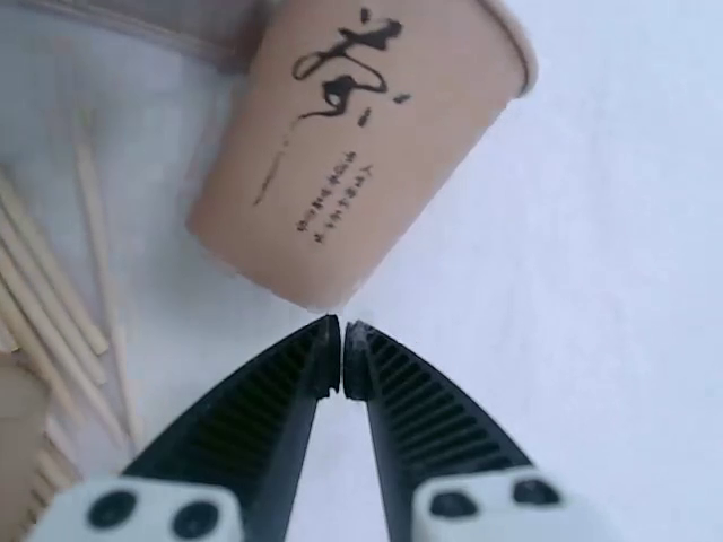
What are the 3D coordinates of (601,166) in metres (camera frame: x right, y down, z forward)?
(0.091, -0.036, 0.190)

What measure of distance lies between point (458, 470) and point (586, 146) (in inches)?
5.80

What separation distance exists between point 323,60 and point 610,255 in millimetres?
132

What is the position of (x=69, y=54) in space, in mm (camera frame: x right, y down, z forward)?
(-98, -71, 176)

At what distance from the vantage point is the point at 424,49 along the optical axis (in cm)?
11.5

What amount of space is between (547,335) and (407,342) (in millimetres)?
52

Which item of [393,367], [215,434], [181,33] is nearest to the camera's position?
[215,434]

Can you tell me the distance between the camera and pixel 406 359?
119mm

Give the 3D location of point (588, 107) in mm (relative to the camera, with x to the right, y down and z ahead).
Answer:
(85, -57, 189)

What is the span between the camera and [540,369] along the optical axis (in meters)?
0.19

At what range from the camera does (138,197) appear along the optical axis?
17.9 cm

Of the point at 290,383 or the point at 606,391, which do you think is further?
the point at 606,391

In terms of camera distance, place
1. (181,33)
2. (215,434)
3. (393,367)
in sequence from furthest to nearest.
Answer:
(181,33) → (393,367) → (215,434)

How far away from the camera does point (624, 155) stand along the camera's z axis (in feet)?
0.62

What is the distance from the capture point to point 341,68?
4.60 inches

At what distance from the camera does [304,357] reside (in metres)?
0.12

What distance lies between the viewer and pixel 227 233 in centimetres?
13.2

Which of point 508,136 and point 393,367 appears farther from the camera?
point 508,136

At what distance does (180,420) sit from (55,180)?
12.1 centimetres

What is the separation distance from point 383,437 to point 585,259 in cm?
12.8

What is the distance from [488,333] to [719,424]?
9.6 cm

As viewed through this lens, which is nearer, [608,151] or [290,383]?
[290,383]

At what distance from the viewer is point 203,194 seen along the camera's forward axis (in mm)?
141
